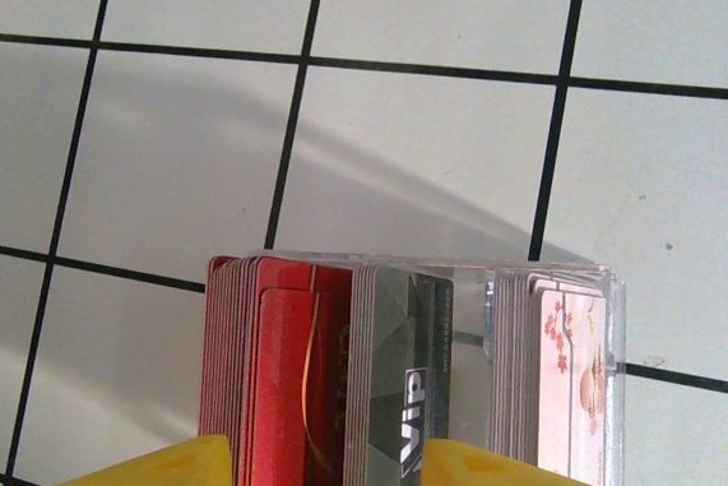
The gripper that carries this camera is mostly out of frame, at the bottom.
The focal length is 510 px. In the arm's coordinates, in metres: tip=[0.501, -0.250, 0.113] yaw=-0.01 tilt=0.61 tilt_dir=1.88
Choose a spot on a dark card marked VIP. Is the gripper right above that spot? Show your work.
Dark card marked VIP: at (404, 393)
Going straight down, the gripper lands at: (352, 433)
Offset right in the picture ≈ 0.012 m
Offset up in the picture ≈ 0.008 m
Picture right, in the arm's axes = (cos(yaw), sin(yaw)) = (cos(-0.01), sin(-0.01)) = (1.000, -0.010)
Picture up, in the arm's axes = (-sin(yaw), cos(yaw)) = (0.010, 1.000)
Move = offset right · picture right + offset up · picture up = 0.012 · (1.000, -0.010) + 0.008 · (0.010, 1.000) = (0.012, 0.008) m
Target = tip + move = (0.501, -0.250) + (0.012, 0.008) = (0.513, -0.242) m
Distance to move = √(0.012² + 0.008²) = 0.014 m
Lined up (within 0.02 m)? 0.014 < 0.02, so yes
